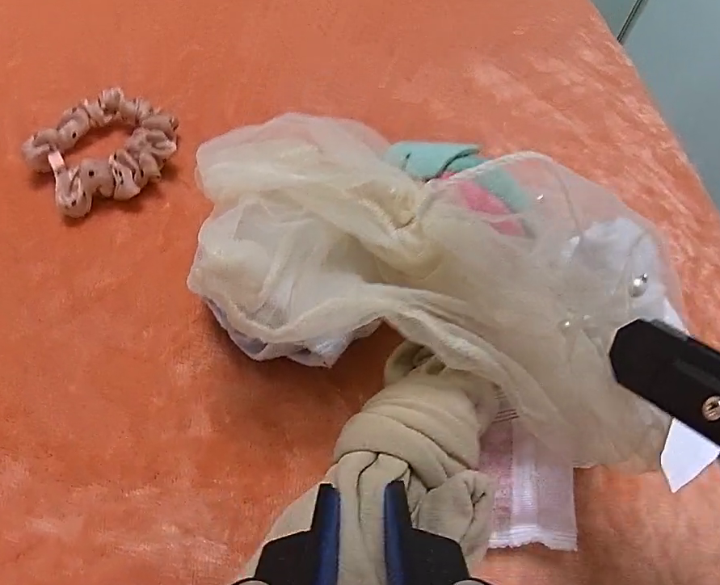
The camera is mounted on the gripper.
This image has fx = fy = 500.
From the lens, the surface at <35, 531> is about five inches away.
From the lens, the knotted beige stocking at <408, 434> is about five inches away.
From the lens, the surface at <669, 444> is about eight inches away.
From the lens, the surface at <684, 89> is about fifty-four inches away.
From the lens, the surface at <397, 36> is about thirteen inches away.
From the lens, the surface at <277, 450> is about six inches away.
